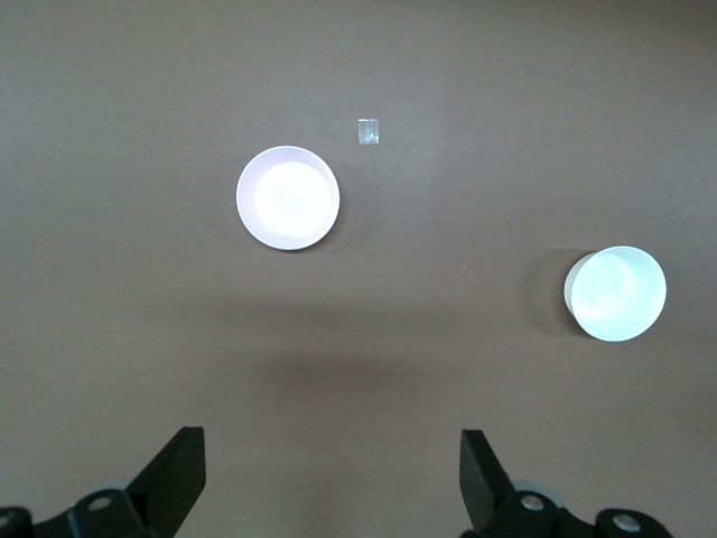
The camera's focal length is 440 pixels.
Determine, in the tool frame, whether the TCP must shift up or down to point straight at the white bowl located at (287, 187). up
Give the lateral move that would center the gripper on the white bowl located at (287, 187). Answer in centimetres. 8.3 centimetres left
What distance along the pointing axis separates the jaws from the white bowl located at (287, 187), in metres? 0.386 metres
